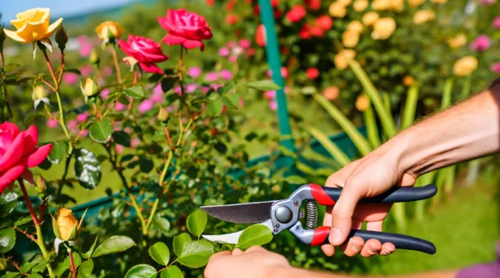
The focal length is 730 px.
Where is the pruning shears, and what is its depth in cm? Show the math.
Location: (312, 198)
Endpoints: (201, 207), (433, 195)
Span in pixels = sqrt((433 - 201)^2 + (207 - 195)^2) = 232 px
Actual span: about 21.6 cm
Distance = focal length * actual span / span in pixels = 730 * 21.6 / 232 = 68.0 cm
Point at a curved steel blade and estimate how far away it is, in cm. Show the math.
Location: (241, 212)
Endpoints: (202, 209), (270, 211)
Span in pixels = sqrt((270 - 202)^2 + (211 - 209)^2) = 68 px
Actual span: about 6.3 cm
Distance = focal length * actual span / span in pixels = 730 * 6.3 / 68 = 67.6 cm
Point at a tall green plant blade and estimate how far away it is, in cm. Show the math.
Location: (374, 98)
Endpoints: (352, 60), (394, 134)
Span in pixels = sqrt((394 - 352)^2 + (134 - 60)^2) = 85 px
Actual span: about 16.1 cm
Distance = focal length * actual span / span in pixels = 730 * 16.1 / 85 = 138.3 cm
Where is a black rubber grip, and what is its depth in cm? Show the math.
Location: (391, 194)
Endpoints: (328, 195), (437, 192)
Span in pixels = sqrt((437 - 328)^2 + (195 - 192)^2) = 109 px
Actual span: about 10.1 cm
Distance = focal length * actual span / span in pixels = 730 * 10.1 / 109 = 67.6 cm
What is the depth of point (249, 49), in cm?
176.1
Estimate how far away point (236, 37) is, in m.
1.805
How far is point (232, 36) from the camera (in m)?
1.825
